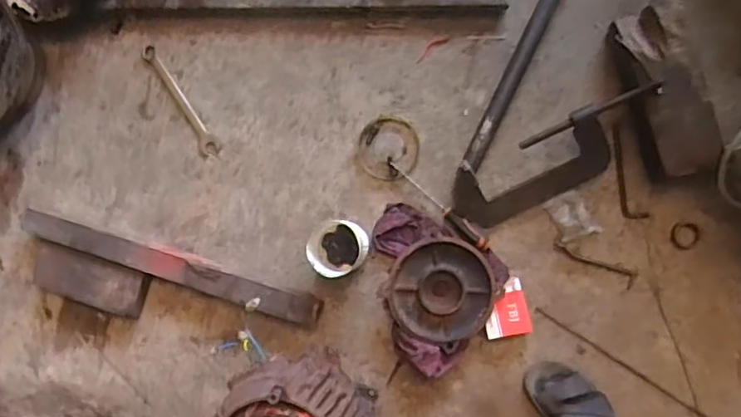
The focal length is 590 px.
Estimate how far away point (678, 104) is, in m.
0.96
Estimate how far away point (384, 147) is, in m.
1.10
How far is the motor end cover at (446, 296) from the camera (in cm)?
106.0
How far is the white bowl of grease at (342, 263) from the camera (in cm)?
105.9
